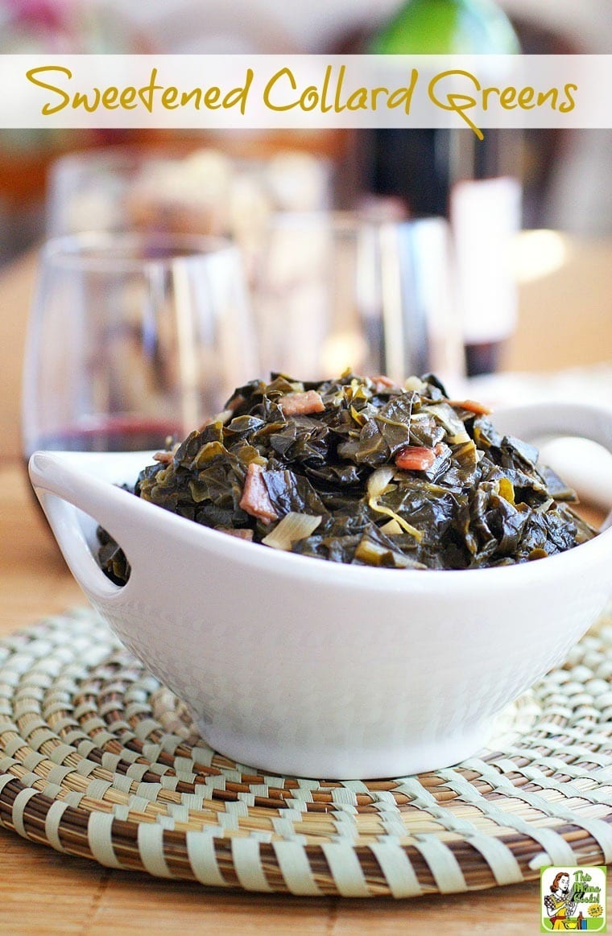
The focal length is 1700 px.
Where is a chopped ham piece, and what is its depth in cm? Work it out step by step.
Location: (257, 495)
Edge pixels: (250, 464), (264, 522)
Apparent size = sqrt((264 - 250)^2 + (522 - 464)^2) = 60 px
True size ≈ 1.8 cm
Distance = focal length * true size / apparent size = 1700 * 1.8 / 60 = 51.0 cm
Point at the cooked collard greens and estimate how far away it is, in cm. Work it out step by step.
Location: (361, 477)
Edge pixels: (148, 466), (572, 496)
Apparent size = sqrt((572 - 148)^2 + (496 - 466)^2) = 425 px
True size ≈ 12.8 cm
Distance = focal length * true size / apparent size = 1700 * 12.8 / 425 = 51.2 cm
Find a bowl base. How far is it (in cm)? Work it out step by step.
Location: (349, 756)
Edge pixels: (217, 751), (485, 745)
Apparent size = sqrt((485 - 217)^2 + (751 - 745)^2) = 268 px
True size ≈ 8.1 cm
Distance = focal length * true size / apparent size = 1700 * 8.1 / 268 = 51.4 cm
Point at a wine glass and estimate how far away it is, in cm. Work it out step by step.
Location: (133, 340)
Edge pixels: (22, 426), (238, 257)
Apparent size = sqrt((238 - 22)^2 + (426 - 257)^2) = 274 px
True size ≈ 12.0 cm
Distance = focal length * true size / apparent size = 1700 * 12.0 / 274 = 74.5 cm
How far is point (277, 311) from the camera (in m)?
0.871
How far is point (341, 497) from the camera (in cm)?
51.1
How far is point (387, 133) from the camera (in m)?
1.028
